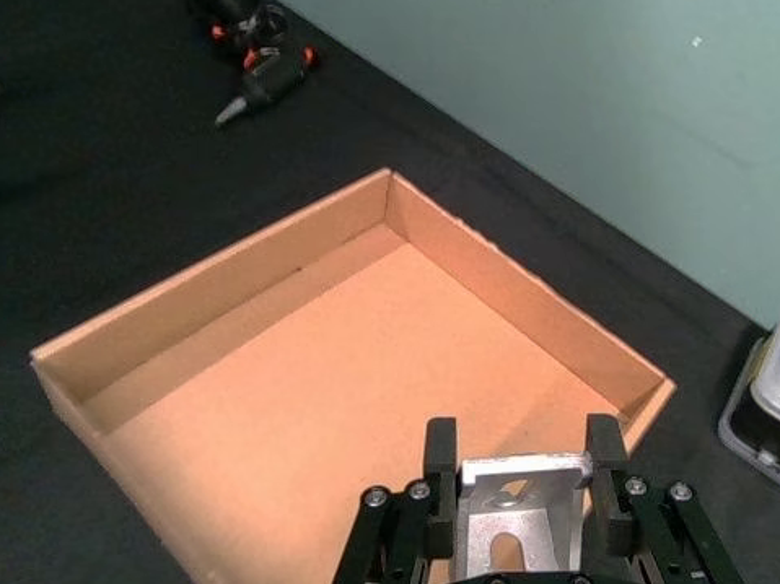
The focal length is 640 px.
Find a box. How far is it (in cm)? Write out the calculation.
Location: (264, 386)
Edge pixels: (133, 498), (548, 287)
Size in pixels = √((548 - 133)² + (498 - 287)²) = 466 px
Actual size ≈ 20.9 cm
Distance = focal length × actual size / size in pixels = 640 × 20.9 / 466 = 28.7 cm
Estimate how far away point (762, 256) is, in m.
0.690
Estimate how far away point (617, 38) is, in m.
0.689
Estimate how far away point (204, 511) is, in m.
0.258
